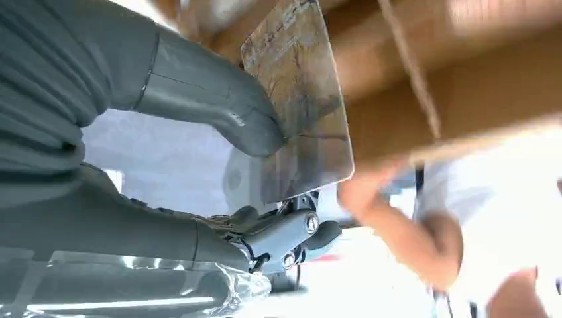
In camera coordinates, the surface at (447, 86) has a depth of 0.196 metres.
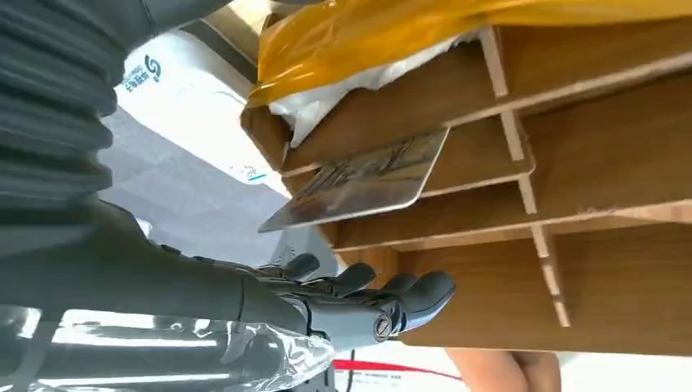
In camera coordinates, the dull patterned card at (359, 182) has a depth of 0.117 metres.
